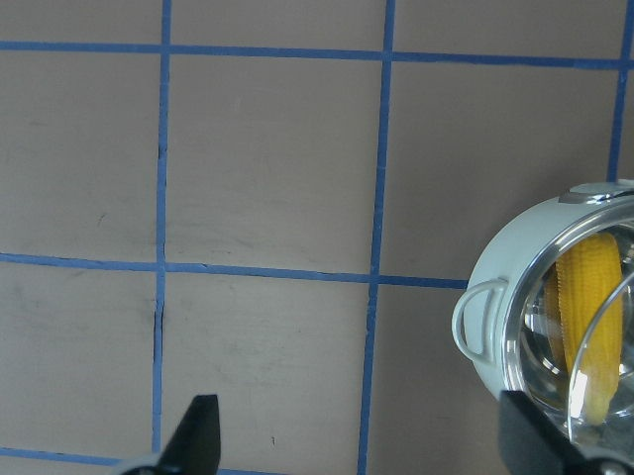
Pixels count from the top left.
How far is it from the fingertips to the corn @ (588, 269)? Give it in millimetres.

It measures 324 mm.

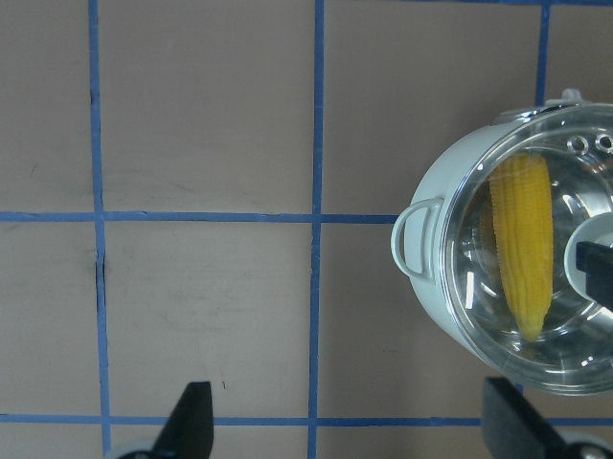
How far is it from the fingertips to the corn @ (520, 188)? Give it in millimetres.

It measures 309 mm.

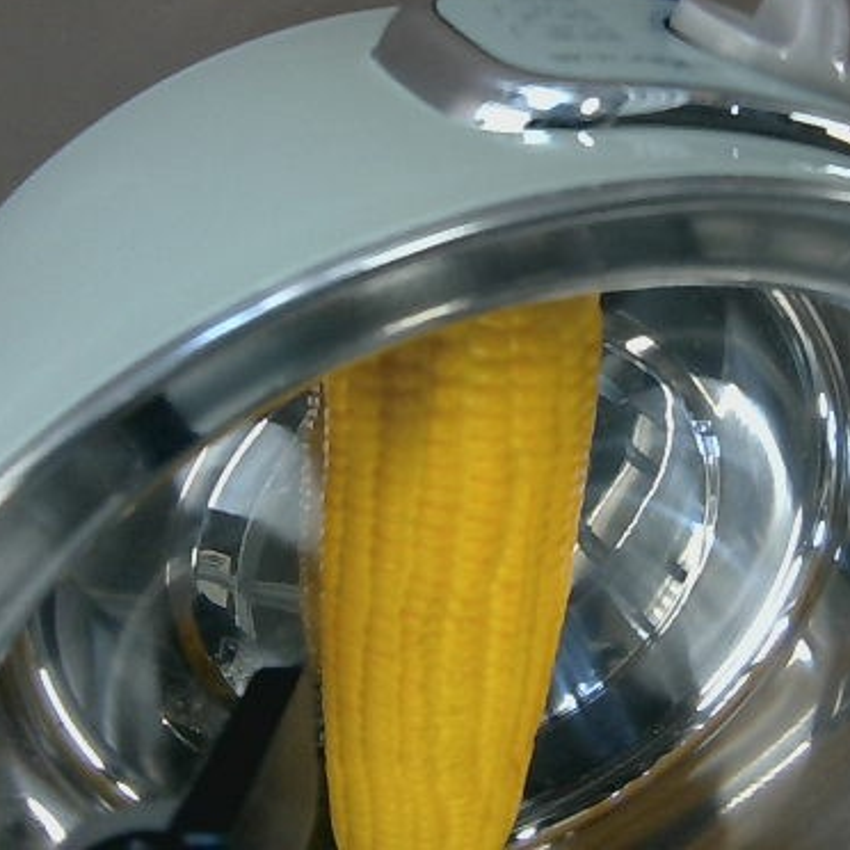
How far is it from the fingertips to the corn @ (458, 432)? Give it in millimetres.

It measures 47 mm.

